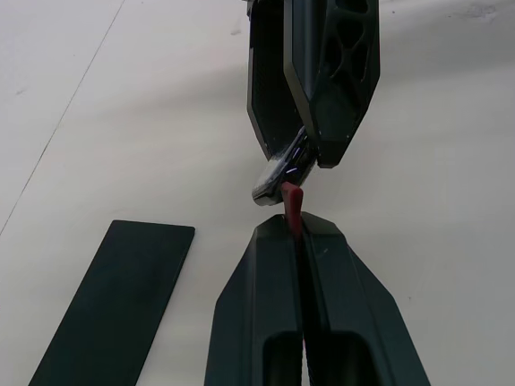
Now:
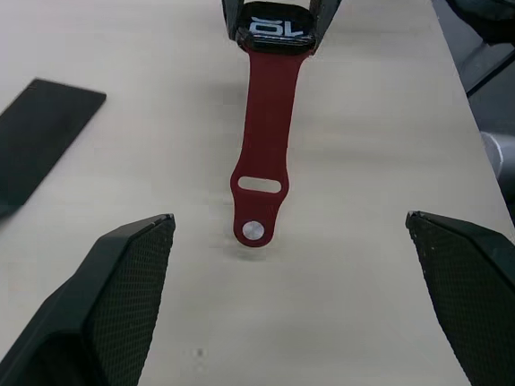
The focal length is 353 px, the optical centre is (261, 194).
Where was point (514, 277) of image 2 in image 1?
on the gripper
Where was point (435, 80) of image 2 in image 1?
out of view
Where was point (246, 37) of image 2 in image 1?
moved
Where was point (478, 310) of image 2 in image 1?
on the gripper
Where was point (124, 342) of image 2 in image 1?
on the gripper
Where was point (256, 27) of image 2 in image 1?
moved
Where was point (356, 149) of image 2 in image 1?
out of view
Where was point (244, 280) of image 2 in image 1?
out of view
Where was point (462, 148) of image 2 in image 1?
out of view
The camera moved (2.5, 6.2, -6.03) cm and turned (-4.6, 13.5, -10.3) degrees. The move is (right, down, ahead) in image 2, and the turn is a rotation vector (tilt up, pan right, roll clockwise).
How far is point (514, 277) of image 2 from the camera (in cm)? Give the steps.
Match in image 1: it moves with the camera, so can't triangulate
Estimated depth ≈ 6.4 cm
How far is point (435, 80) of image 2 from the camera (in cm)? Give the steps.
Match in image 1: out of view, so can't triangulate
Estimated depth ≈ 27.5 cm
